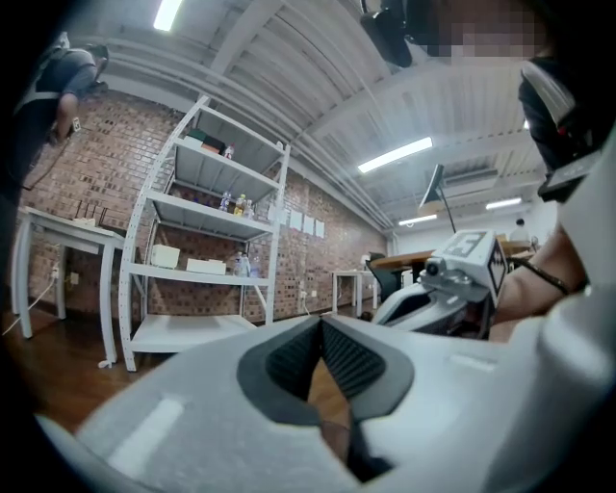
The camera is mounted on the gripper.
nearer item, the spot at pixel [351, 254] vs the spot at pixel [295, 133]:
the spot at pixel [295, 133]
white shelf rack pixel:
[197, 251]
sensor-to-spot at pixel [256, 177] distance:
1.029 meters
